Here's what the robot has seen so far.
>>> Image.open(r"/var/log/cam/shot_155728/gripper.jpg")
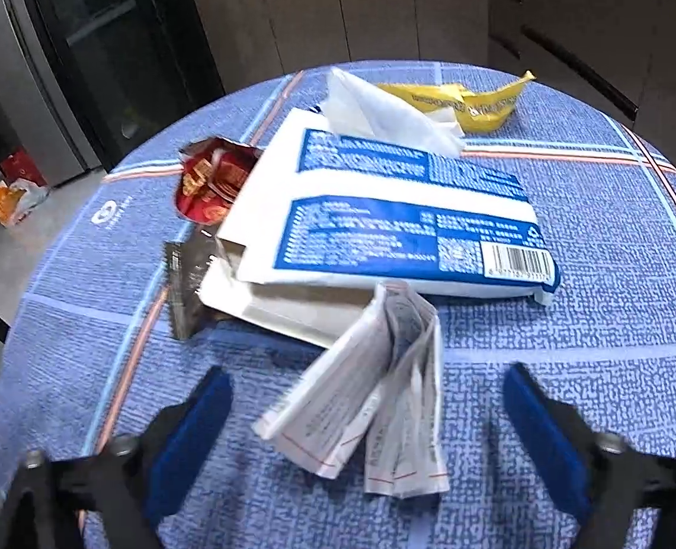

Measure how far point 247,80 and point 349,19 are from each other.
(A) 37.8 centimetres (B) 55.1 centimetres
(B) 55.1 centimetres
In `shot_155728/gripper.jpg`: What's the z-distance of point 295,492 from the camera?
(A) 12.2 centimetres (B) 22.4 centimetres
(A) 12.2 centimetres
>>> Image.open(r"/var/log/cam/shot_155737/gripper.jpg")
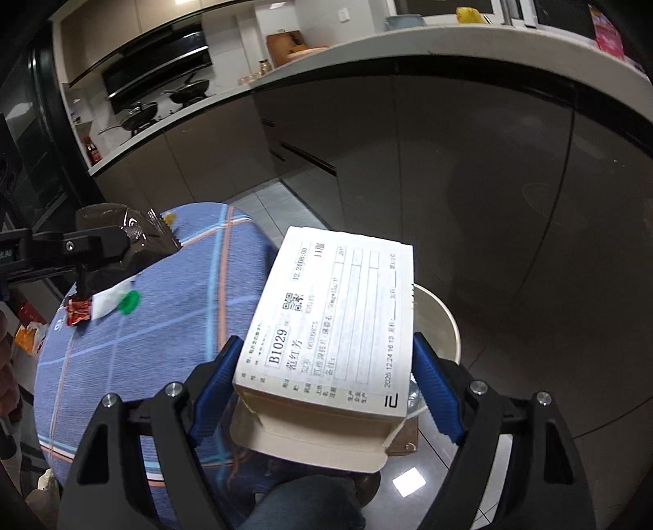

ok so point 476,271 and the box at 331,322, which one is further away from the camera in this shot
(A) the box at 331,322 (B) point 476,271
(B) point 476,271
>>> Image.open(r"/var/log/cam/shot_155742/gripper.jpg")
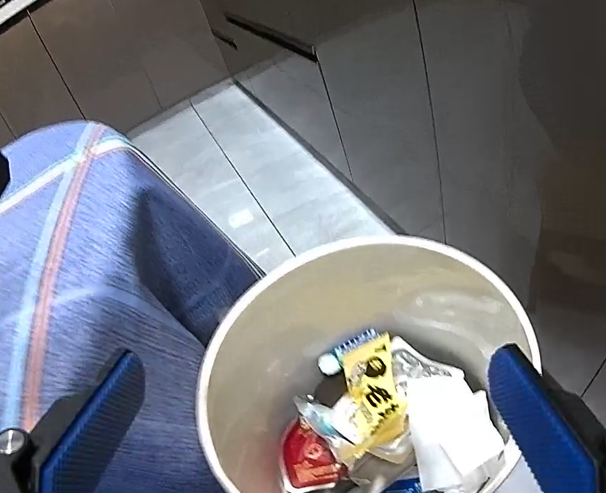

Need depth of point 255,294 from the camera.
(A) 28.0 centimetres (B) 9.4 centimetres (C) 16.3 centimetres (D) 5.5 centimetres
(A) 28.0 centimetres
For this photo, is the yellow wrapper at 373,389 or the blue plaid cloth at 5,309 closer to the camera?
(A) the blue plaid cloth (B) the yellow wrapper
(A) the blue plaid cloth
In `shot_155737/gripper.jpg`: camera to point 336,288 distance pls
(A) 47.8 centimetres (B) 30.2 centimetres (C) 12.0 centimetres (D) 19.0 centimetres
(C) 12.0 centimetres
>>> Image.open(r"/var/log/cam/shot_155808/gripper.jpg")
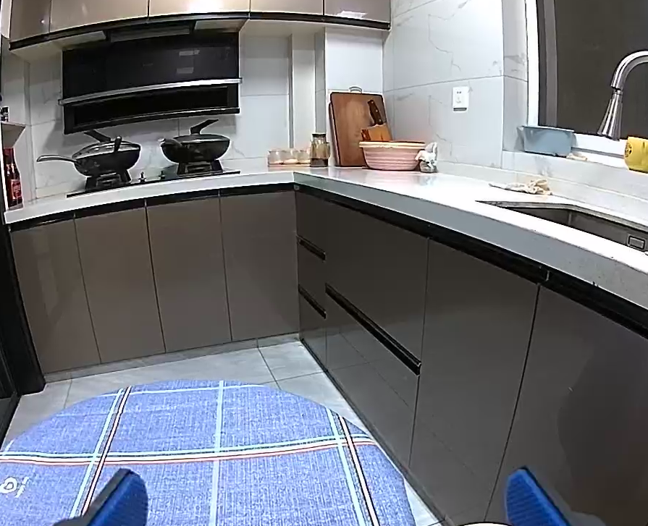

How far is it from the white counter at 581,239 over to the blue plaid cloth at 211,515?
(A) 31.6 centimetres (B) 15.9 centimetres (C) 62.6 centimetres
(C) 62.6 centimetres
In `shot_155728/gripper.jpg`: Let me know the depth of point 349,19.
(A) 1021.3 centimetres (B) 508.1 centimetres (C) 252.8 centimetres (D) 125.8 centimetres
(D) 125.8 centimetres
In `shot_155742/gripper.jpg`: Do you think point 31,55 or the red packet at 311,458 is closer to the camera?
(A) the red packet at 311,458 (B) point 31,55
(A) the red packet at 311,458
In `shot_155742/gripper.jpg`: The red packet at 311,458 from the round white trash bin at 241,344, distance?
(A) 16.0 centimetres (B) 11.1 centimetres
(B) 11.1 centimetres
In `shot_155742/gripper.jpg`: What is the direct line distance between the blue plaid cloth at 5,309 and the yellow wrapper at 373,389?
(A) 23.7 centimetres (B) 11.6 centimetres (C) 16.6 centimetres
(A) 23.7 centimetres
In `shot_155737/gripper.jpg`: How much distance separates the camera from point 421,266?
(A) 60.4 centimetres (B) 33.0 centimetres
(A) 60.4 centimetres
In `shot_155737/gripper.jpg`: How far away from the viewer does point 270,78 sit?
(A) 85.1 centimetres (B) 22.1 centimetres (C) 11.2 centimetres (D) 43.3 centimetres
(A) 85.1 centimetres
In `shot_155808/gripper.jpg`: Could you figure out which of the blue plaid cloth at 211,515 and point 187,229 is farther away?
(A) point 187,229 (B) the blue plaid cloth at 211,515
(A) point 187,229
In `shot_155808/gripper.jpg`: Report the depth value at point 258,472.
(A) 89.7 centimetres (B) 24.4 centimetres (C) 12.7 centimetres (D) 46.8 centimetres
(D) 46.8 centimetres
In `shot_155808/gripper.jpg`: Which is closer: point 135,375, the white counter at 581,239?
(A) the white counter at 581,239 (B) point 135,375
(A) the white counter at 581,239
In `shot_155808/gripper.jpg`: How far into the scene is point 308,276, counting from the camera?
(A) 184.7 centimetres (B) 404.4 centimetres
(A) 184.7 centimetres
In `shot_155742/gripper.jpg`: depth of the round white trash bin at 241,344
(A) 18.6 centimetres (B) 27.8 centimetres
(B) 27.8 centimetres
